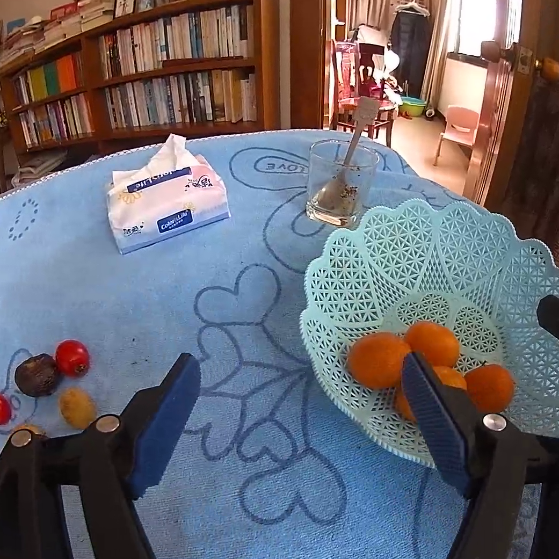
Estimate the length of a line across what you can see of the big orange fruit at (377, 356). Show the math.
Real size ≈ 3.5 cm
Edge pixels: (366, 387), (386, 332)
Size in the image = sqrt((386 - 366)^2 + (387 - 332)^2) = 59 px
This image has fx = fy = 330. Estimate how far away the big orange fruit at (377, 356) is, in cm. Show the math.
Depth = focal length * real size / size in the image = 330 * 3.5 / 59 = 19.6 cm
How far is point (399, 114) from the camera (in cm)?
372.9
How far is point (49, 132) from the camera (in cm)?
131.4
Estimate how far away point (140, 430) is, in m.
0.069
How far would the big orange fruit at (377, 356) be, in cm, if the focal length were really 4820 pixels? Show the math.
Depth = focal length * real size / size in the image = 4820 * 3.5 / 59 = 285.9 cm
